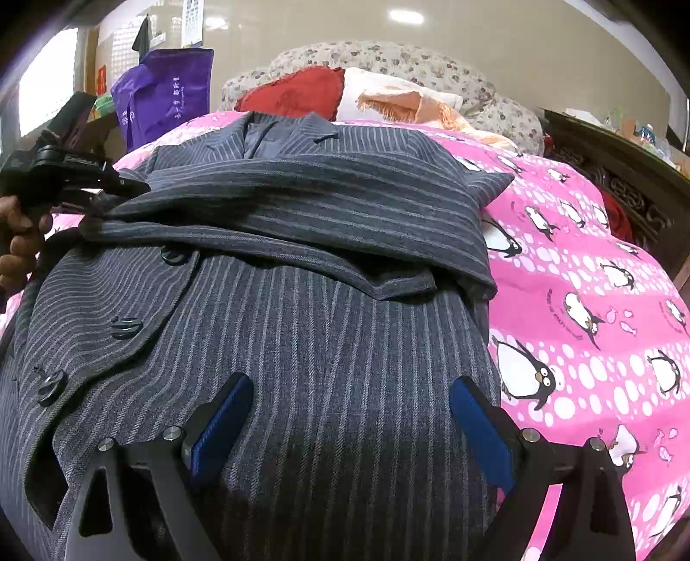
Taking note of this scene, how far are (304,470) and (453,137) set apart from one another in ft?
1.615

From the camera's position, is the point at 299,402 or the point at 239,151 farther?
the point at 239,151

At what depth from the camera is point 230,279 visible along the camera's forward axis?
14.7 centimetres

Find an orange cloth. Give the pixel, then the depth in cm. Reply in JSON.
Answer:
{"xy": [410, 104], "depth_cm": 55.7}

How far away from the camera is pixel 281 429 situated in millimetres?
99

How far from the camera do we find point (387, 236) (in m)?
0.139

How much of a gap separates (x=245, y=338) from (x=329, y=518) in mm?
91

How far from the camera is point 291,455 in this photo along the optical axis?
0.298 ft

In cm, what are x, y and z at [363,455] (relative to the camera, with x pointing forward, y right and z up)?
(9.3, 0.6, -5.9)

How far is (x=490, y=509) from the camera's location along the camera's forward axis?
0.072m

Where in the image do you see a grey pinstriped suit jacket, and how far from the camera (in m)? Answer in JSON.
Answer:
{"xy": [302, 268], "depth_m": 0.153}

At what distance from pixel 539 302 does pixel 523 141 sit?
921 mm

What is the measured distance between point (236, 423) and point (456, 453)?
89 mm

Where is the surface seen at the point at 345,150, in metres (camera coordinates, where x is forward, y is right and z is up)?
(0.262, -0.003, 0.174)

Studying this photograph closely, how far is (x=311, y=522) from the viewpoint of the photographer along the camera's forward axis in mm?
72

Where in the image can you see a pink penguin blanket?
[582,302]

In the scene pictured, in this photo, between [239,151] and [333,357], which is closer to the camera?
[333,357]

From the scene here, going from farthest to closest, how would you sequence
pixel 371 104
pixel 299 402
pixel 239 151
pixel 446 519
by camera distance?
1. pixel 371 104
2. pixel 239 151
3. pixel 299 402
4. pixel 446 519

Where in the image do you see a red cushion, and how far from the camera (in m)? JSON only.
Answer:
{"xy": [293, 95], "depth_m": 0.672}

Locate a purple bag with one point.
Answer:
[168,95]

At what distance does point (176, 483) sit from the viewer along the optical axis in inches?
1.82

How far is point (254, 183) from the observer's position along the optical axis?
0.138 metres
